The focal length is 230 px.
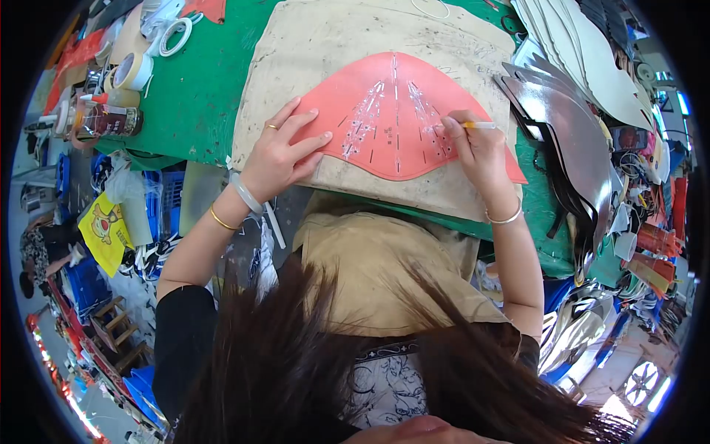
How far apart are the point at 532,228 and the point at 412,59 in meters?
0.36

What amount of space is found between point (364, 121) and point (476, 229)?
24.2 cm

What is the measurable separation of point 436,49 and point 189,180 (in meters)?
0.92

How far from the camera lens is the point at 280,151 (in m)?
0.24

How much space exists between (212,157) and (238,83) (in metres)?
0.13

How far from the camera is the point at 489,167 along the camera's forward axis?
0.689ft

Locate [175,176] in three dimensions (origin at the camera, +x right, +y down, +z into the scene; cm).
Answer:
(-69.5, -18.1, 65.5)

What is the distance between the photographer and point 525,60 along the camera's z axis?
242 millimetres

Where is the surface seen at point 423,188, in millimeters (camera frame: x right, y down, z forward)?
(92, -48, 299)

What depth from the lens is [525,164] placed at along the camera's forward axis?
308 mm

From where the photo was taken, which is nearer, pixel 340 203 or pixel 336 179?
pixel 336 179

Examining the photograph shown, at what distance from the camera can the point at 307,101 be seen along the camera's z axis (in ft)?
0.88

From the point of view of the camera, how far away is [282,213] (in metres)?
1.02

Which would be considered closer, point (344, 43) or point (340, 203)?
point (344, 43)

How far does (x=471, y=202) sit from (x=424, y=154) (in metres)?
0.10

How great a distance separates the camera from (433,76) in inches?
10.11

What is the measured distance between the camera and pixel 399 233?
25.7 centimetres

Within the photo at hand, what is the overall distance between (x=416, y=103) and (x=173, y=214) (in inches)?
38.13

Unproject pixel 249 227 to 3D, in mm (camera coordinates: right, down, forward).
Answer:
(-519, 17, 1014)

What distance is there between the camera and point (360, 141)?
0.928 ft
